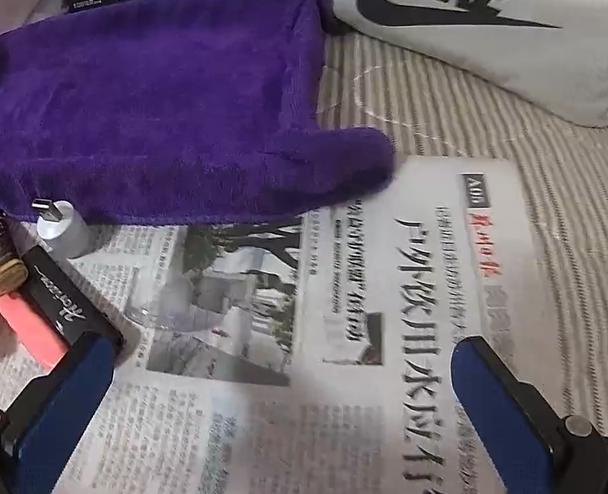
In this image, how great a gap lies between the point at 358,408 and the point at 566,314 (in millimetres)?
109

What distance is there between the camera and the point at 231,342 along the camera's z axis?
0.16m

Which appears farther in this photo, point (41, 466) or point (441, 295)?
point (441, 295)

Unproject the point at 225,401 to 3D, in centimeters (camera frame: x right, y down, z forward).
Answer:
(-2.9, 6.0, 14.4)

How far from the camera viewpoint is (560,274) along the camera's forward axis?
17.0cm

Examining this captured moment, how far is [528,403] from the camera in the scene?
0.07 meters

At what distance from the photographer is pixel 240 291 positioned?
17.1 cm

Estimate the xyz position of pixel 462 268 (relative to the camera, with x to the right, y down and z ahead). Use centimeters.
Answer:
(7.2, 1.0, 17.2)

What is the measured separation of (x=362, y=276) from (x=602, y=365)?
127 millimetres

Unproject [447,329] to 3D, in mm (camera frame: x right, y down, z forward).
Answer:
(60, 35, 157)

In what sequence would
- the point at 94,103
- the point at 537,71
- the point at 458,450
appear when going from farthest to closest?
the point at 94,103 → the point at 537,71 → the point at 458,450

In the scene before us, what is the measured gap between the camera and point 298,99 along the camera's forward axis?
189mm

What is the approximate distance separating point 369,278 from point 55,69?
0.32 m

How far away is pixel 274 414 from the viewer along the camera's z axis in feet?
0.46

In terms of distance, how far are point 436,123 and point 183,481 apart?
0.23 metres

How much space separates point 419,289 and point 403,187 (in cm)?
5.7

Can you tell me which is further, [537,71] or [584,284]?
[537,71]

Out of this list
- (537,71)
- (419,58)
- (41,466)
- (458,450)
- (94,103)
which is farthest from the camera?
(419,58)

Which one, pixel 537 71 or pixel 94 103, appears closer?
pixel 537 71

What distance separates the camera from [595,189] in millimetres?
201

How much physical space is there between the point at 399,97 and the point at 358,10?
0.08m

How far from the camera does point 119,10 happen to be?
0.28 metres

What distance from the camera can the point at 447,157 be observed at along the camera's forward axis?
0.678ft
